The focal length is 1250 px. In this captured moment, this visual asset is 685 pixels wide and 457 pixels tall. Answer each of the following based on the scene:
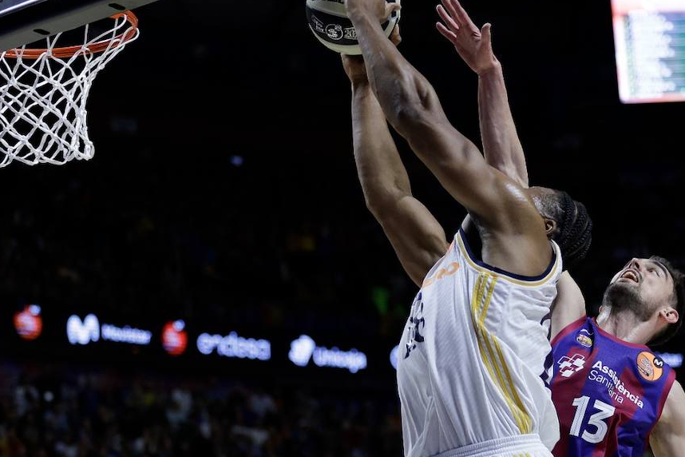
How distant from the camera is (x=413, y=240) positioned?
12.8 ft

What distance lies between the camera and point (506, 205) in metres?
3.34

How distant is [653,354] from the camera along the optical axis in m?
4.57

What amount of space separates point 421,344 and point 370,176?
685mm

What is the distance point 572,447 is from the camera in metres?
4.20

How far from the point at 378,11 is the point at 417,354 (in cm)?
106

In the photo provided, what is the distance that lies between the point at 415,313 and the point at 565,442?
3.36 ft

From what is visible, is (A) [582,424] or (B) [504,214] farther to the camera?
(A) [582,424]

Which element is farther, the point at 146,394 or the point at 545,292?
the point at 146,394

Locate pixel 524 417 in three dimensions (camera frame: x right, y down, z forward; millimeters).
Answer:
(487, 507, 3332)

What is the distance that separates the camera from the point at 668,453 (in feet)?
14.6

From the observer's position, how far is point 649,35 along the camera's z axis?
17.3m

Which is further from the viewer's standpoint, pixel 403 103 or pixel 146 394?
pixel 146 394

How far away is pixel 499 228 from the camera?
3.37 meters

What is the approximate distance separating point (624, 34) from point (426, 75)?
334 centimetres

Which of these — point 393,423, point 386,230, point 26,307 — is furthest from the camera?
point 393,423

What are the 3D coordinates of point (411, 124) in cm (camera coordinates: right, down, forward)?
(19, -28, 337)

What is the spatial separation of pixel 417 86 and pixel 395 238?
2.19 feet

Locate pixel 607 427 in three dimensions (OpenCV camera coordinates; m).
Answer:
(0.91, 0.68, 4.24)

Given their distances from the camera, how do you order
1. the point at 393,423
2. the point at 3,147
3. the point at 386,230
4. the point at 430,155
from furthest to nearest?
the point at 393,423
the point at 3,147
the point at 386,230
the point at 430,155

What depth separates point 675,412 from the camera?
4425mm

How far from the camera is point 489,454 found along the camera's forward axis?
3.26 meters

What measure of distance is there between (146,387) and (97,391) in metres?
1.28
